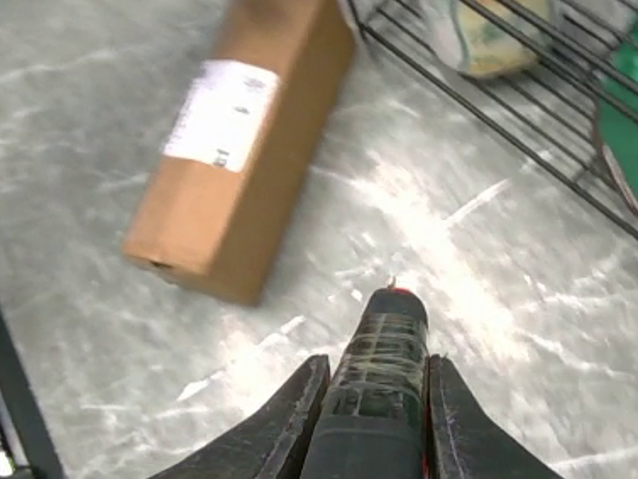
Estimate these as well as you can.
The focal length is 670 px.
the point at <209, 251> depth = 43.7 cm.
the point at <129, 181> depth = 57.6 cm.
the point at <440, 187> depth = 48.7 cm.
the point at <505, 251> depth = 45.6 cm.
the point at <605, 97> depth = 32.8 cm.
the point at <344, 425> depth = 10.3 cm.
